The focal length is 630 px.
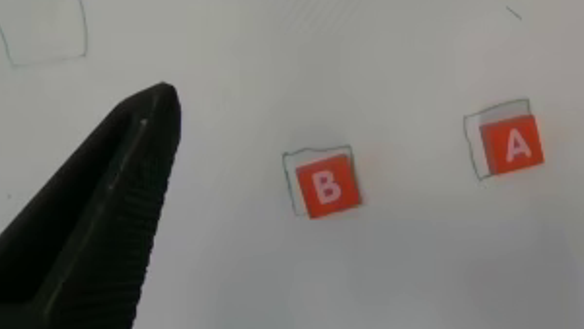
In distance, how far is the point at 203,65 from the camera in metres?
0.364

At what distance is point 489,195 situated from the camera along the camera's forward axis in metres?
0.371

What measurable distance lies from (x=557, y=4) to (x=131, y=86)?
25.8 cm

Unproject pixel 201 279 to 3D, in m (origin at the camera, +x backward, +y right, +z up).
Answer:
(-0.371, -0.050, -0.065)

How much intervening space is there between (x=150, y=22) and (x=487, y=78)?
199 mm

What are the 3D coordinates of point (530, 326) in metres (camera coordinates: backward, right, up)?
(-0.376, 0.147, -0.099)

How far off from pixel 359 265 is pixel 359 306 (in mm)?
24

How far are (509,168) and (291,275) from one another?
142 millimetres

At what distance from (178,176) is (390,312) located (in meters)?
0.147

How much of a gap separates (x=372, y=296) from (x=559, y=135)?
15.0 cm

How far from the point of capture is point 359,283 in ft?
1.223

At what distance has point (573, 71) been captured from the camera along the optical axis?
14.48 inches

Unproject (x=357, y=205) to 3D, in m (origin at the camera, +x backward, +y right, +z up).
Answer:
(-0.358, 0.038, -0.023)

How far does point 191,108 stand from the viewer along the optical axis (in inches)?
14.37

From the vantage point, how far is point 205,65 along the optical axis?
0.364m

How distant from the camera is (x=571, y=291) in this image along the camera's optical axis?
0.376 meters

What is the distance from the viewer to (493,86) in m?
0.367

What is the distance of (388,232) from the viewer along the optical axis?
37.1cm
